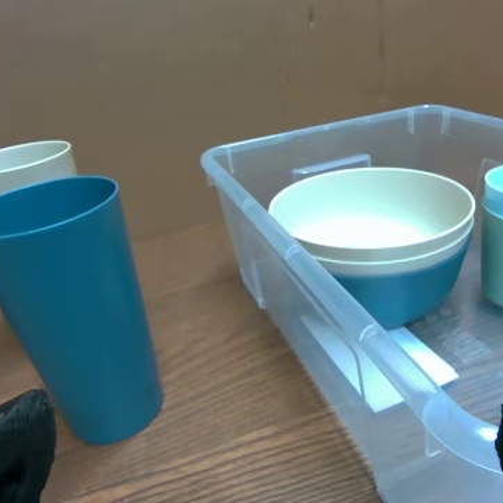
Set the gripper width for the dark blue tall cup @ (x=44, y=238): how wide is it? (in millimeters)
76 millimeters
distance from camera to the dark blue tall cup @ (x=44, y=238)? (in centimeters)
23.0 centimeters
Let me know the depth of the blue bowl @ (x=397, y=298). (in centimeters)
34.0 centimeters
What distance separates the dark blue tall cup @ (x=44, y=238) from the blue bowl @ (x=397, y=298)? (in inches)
9.4 inches
